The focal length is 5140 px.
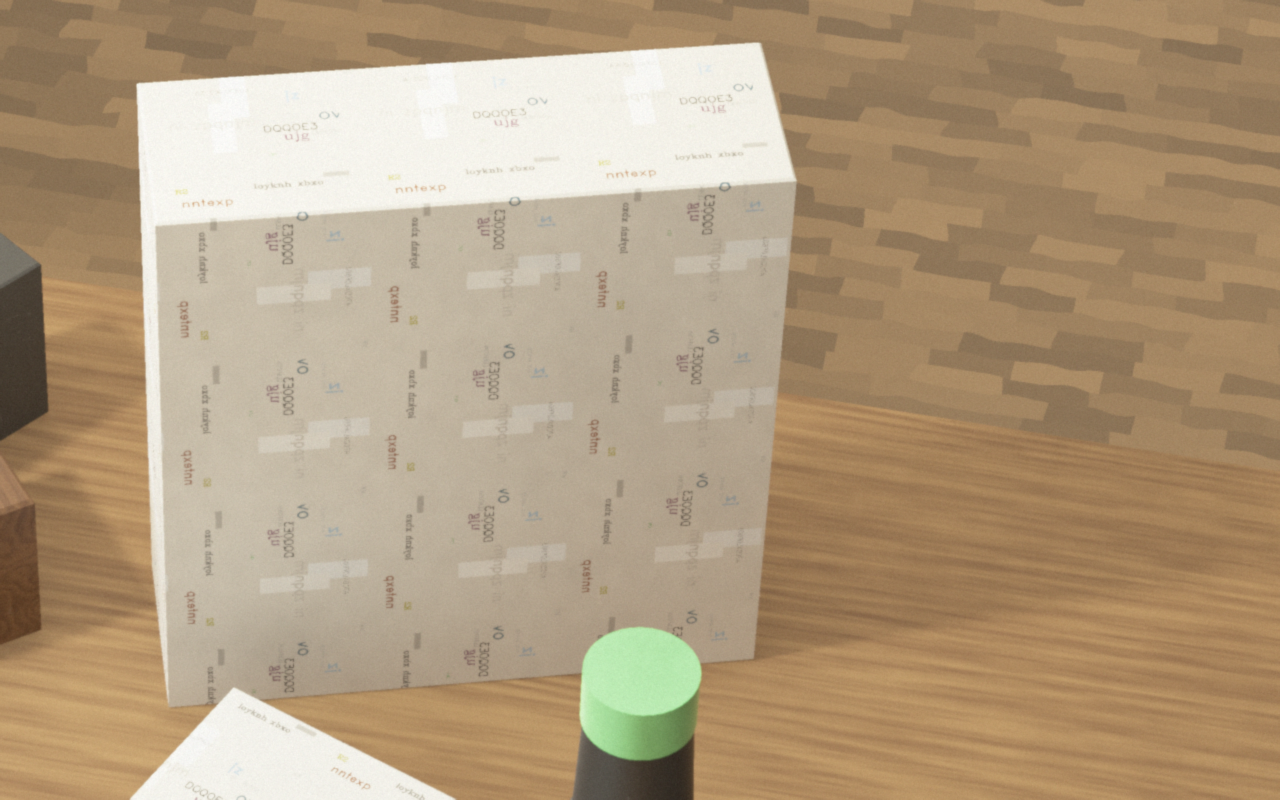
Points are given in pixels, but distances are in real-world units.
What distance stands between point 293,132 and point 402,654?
7.63 inches

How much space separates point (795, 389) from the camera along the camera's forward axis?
2.99 meters

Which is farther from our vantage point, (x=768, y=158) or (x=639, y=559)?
(x=639, y=559)

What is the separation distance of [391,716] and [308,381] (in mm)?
140

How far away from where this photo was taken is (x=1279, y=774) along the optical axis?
5.225ft

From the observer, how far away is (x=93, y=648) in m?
1.61

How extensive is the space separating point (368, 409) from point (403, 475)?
3.1cm

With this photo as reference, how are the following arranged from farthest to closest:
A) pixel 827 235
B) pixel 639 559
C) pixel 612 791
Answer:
pixel 827 235 → pixel 639 559 → pixel 612 791

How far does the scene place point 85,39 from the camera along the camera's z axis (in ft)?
10.45

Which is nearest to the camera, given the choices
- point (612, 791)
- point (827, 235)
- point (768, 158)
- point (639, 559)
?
point (612, 791)

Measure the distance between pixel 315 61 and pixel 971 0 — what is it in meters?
0.42

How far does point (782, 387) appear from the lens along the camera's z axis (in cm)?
299.4

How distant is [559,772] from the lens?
1.58 meters

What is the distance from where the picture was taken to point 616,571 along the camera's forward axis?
157.8 cm

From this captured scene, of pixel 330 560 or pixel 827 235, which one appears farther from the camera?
pixel 827 235

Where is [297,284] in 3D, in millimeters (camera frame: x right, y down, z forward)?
(-98, -33, 1472)

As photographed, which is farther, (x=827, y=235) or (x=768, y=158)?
(x=827, y=235)

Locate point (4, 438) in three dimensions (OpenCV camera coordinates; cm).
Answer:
(-20.7, 1.3, 167.0)

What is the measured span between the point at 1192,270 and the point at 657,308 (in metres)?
1.61

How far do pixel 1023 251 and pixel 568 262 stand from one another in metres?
1.62

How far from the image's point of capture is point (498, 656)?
159.7 centimetres

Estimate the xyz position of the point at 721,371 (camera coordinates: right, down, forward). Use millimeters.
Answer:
(24, -8, 1524)

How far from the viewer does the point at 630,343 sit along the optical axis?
1.51m
